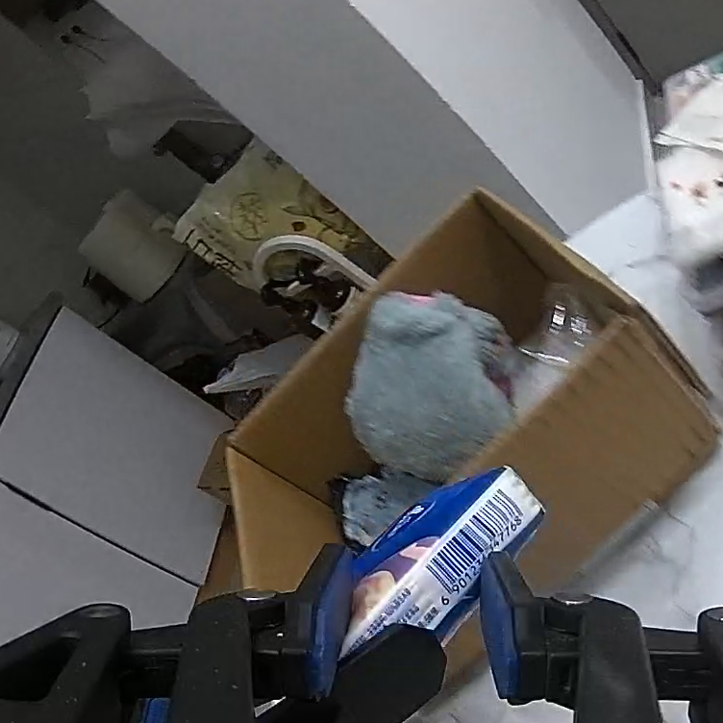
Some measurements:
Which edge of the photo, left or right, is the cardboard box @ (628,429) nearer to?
Right
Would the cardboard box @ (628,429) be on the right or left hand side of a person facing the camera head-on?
Left
